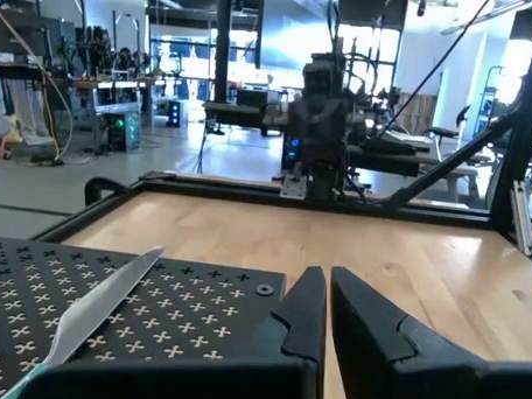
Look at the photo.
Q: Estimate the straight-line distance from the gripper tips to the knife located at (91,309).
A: 4 inches
